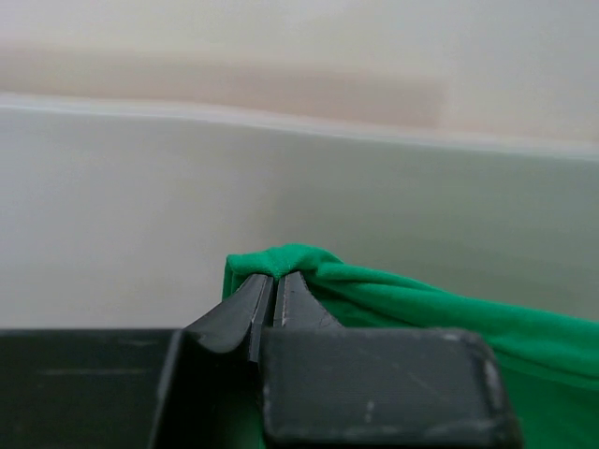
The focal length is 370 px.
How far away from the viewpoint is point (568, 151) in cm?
30.6

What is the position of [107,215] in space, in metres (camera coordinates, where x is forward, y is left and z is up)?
(0.353, 0.179, 0.012)

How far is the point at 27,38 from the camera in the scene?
34.7cm

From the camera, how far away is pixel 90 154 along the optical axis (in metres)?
0.336

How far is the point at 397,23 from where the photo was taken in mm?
314

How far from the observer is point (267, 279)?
0.119m

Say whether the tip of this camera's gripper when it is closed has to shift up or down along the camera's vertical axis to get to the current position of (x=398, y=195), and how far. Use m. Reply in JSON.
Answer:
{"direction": "up", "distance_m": 0.045}

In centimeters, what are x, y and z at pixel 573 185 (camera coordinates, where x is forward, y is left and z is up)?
(30.5, -23.6, 3.6)

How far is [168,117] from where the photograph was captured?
32.1 centimetres

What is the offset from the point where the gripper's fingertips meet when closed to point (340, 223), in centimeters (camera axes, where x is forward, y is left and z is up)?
(18.9, -4.9, 2.1)

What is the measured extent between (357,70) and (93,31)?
24.7 cm

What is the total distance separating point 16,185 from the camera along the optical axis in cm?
35.0

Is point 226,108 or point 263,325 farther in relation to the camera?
point 226,108

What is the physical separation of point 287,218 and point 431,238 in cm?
13.4

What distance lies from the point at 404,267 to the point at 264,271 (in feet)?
0.823

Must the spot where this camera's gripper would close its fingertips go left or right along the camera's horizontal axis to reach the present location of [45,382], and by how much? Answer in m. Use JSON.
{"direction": "left", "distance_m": 0.016}

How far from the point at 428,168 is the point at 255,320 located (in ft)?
0.892

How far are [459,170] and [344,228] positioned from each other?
0.110m

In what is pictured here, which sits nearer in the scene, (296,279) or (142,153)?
(296,279)

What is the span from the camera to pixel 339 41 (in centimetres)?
32.4

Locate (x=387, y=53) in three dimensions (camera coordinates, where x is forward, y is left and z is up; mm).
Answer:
(326, -85, 156)

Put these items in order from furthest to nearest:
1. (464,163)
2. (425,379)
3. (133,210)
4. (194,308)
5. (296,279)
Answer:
(194,308), (133,210), (464,163), (296,279), (425,379)

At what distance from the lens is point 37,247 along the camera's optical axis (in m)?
0.373

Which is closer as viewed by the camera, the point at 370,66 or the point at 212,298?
the point at 370,66

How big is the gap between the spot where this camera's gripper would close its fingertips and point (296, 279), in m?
0.031

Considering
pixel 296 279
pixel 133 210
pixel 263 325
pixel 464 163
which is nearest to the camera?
pixel 263 325

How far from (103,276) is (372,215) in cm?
28.2
